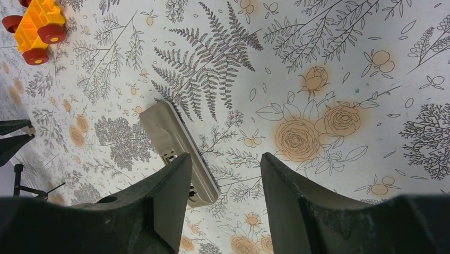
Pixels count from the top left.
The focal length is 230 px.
The z-distance from the camera to the orange toy car at pixel (36,28) is 286 mm.
In this image, the orange toy car at pixel (36,28) sits on the gripper's left.
